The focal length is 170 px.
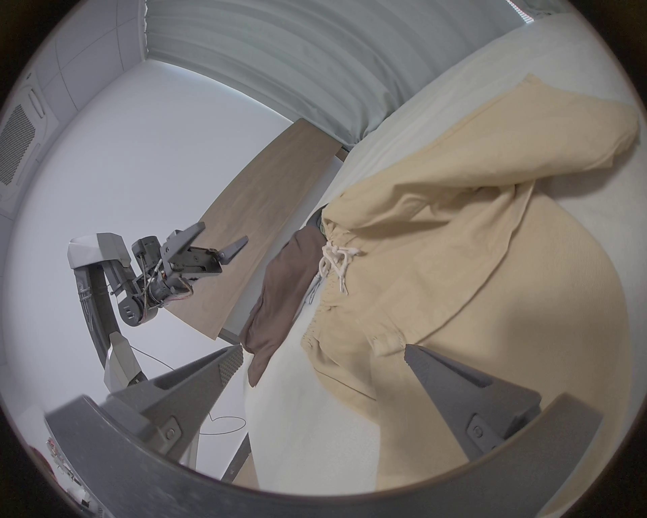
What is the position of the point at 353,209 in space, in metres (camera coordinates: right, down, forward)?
(0.040, -0.063, 0.217)

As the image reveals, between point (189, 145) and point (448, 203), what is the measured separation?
136.8 centimetres

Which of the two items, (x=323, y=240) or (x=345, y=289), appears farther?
(x=323, y=240)

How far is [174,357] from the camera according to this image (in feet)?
2.093

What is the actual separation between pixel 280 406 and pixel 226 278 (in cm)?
72.2

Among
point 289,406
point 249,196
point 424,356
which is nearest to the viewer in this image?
point 424,356

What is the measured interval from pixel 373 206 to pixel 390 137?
20.50 inches

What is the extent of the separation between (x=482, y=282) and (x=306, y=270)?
326 millimetres

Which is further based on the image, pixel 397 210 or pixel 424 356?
pixel 397 210

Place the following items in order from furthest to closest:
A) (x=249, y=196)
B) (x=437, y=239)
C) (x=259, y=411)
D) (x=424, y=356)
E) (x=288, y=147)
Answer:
(x=288, y=147), (x=249, y=196), (x=259, y=411), (x=437, y=239), (x=424, y=356)

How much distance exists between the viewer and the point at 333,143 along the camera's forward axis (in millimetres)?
1153

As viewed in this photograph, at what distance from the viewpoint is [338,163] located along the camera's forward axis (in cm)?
116.7

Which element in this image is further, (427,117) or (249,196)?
(249,196)

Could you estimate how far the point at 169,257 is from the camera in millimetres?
183

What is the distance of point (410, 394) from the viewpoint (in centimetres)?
9.3

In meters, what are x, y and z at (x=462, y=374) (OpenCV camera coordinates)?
(0.055, 0.045, 0.049)

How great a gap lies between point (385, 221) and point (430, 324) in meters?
0.115

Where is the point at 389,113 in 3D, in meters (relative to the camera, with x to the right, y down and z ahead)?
(0.404, -0.885, 0.827)

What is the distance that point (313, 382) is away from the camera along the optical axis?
187mm

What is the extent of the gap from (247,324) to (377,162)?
59.1 cm

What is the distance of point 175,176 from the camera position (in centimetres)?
78.0

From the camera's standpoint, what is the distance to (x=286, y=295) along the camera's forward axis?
0.382 meters

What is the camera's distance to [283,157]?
3.290ft
